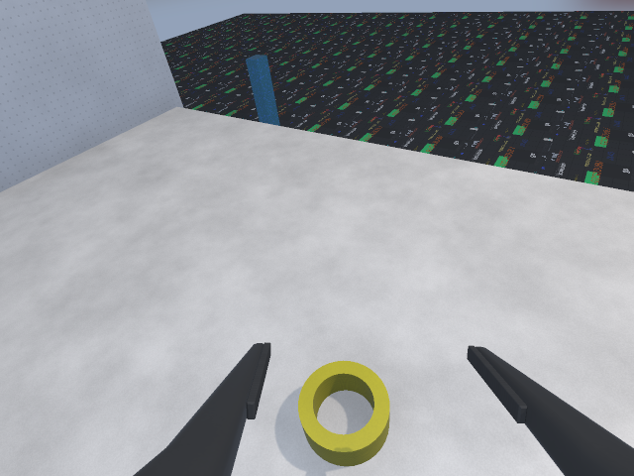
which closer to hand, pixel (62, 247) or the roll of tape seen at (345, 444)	the roll of tape seen at (345, 444)
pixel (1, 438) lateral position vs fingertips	21 centimetres left
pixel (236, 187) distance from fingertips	30 centimetres
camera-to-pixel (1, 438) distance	22 centimetres
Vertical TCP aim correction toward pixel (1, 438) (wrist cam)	down
